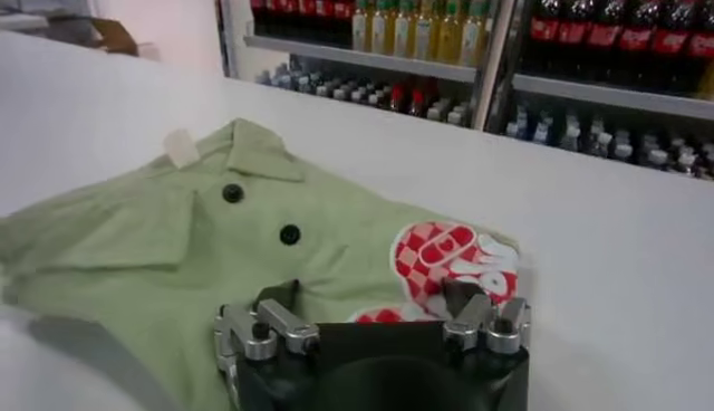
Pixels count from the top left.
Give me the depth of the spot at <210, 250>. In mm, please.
Its depth is about 270 mm.
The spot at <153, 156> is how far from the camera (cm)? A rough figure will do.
Looks like 40 cm.
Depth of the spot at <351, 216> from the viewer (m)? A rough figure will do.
Roughly 0.30 m from the viewpoint.
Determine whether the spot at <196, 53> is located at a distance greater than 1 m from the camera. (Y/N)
Y
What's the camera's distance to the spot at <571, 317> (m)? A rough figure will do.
0.24 m.
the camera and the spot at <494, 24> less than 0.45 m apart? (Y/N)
N
